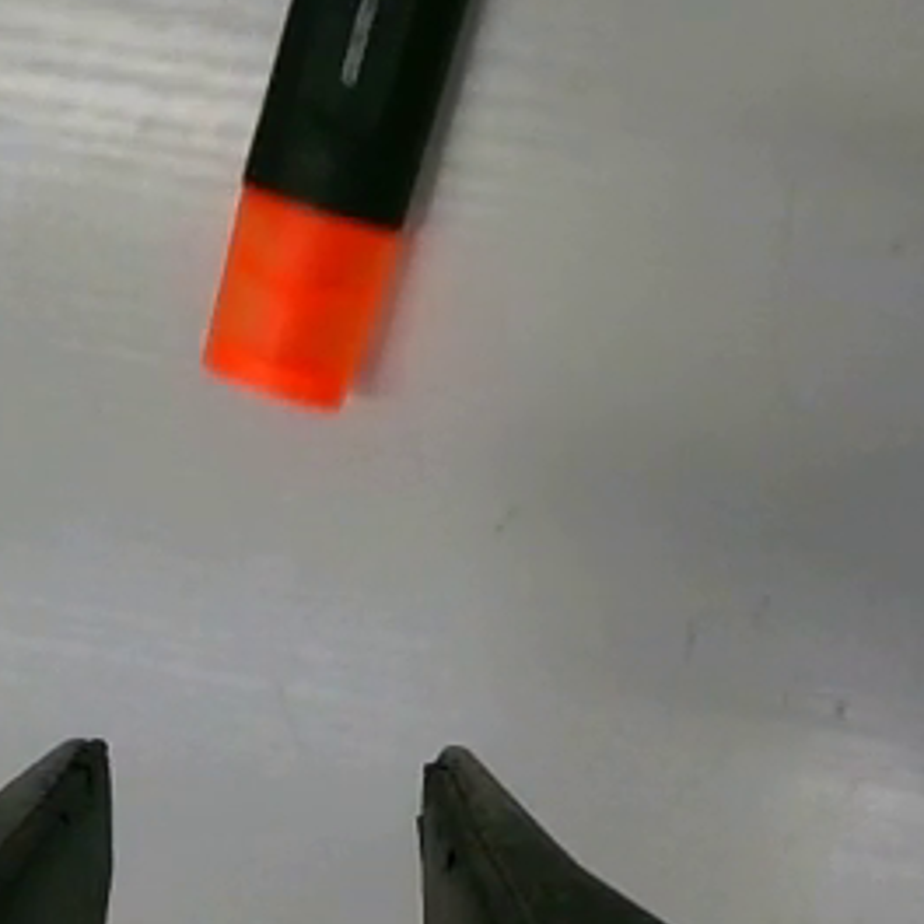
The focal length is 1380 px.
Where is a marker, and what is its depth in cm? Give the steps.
Position in the image: (372, 29)
Opposite edges: (281, 50), (443, 94)
Span in the image = √((443 − 281)² + (94 − 50)²) = 168 px
Physical span ≈ 2.6 cm
Distance from the camera = focal length × physical span / span in the image = 1380 × 2.6 / 168 = 21.4 cm
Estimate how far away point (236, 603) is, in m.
0.265
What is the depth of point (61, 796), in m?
0.126
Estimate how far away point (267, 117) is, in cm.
21.6
